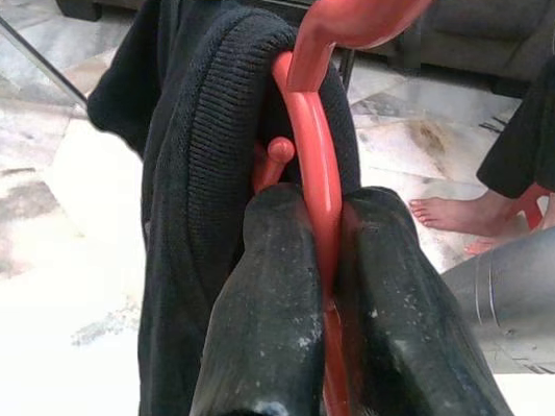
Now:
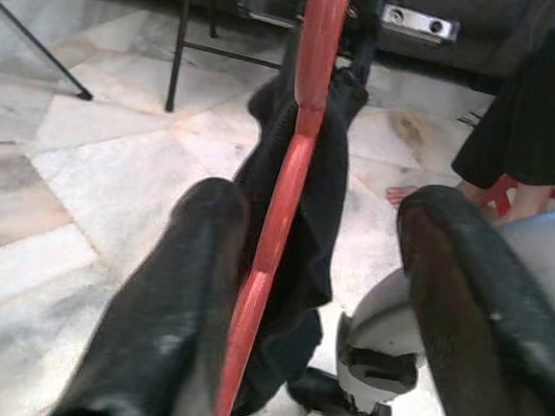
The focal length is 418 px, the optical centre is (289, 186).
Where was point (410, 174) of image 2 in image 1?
[433, 185]
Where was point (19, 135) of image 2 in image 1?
[38, 161]
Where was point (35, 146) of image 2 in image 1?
[54, 172]
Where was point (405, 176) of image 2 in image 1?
[427, 187]
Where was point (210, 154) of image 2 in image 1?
hidden
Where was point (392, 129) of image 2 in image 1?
[411, 139]
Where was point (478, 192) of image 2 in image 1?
[506, 202]
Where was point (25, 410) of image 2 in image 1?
out of view
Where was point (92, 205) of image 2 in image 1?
[110, 230]
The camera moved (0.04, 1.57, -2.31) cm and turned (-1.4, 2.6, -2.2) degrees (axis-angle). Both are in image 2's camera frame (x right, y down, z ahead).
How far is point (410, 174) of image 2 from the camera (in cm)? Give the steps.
Same point in image 1: (433, 185)
Lens distortion: small
Corrected for the turn = (433, 185) rotated by (1.4, -2.6, 2.2) degrees = (412, 180)
Parallax in y = 180 - 174 = 6 px, too small to triangulate
Depth ~ 117.5 cm
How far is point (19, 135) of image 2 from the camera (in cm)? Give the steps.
Same point in image 1: (38, 161)
Lens distortion: small
Corrected for the turn = (38, 161) rotated by (1.4, -2.6, 2.2) degrees = (12, 140)
Parallax in x = 12 - 19 = -7 px, too small to triangulate
Depth ~ 99.7 cm
